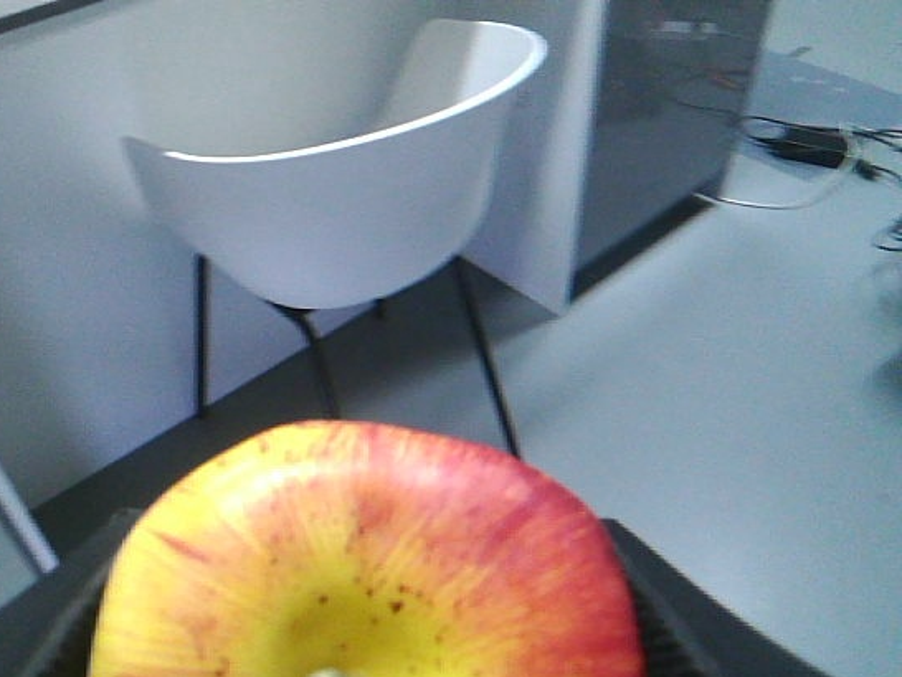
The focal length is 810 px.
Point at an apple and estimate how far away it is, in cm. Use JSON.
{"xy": [374, 628], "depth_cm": 9.1}
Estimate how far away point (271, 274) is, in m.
1.08
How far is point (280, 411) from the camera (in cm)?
162.4
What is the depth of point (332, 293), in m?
1.11
